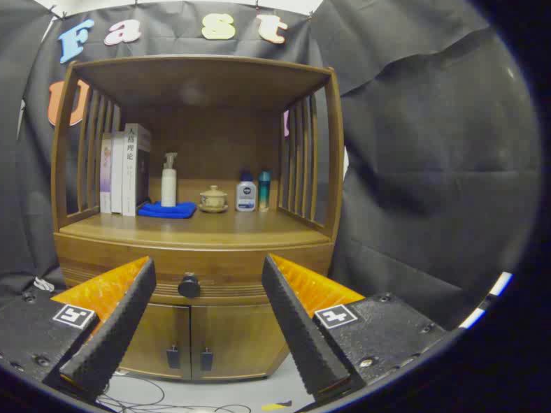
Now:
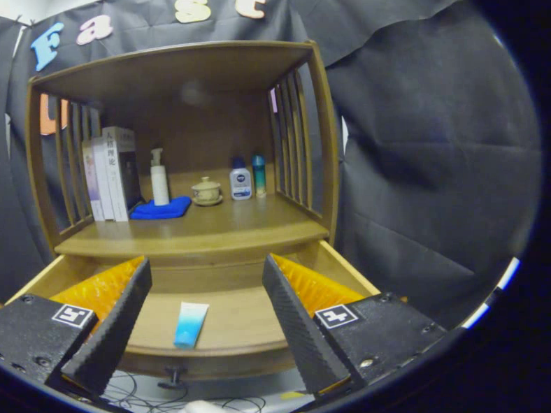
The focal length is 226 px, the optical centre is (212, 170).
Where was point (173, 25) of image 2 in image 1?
[198, 40]
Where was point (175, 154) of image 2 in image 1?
[185, 161]
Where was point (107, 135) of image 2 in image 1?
[129, 130]
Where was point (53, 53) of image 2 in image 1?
[79, 48]
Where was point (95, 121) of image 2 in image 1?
[116, 117]
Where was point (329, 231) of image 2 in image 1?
[330, 240]
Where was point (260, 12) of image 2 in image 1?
[281, 38]
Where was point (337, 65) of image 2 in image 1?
[347, 95]
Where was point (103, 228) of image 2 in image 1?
[108, 220]
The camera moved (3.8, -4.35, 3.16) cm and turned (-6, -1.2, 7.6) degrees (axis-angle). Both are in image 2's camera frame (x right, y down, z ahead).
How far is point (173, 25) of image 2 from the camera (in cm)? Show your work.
Match in image 1: (198, 40)
Lens distortion: too large to triangulate
Depth by eye ≈ 105.1 cm
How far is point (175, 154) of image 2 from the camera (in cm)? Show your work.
Match in image 1: (185, 161)
Lens distortion: small
Corrected for the turn = (185, 161) rotated by (6, 1.2, -7.6) degrees = (187, 141)
Shift in y = 141 − 154 = -13 px
Pixels from centre = 141 − 170 = -29 px
Depth = (focal length × move down − pixels from centre × move ahead) / shift = (226 × (-4.35) − (-29) × 3.16) / (-13) = (-983.1 − (-91.64)) / (-13) = -891.46 / (-13) = 68.6 cm
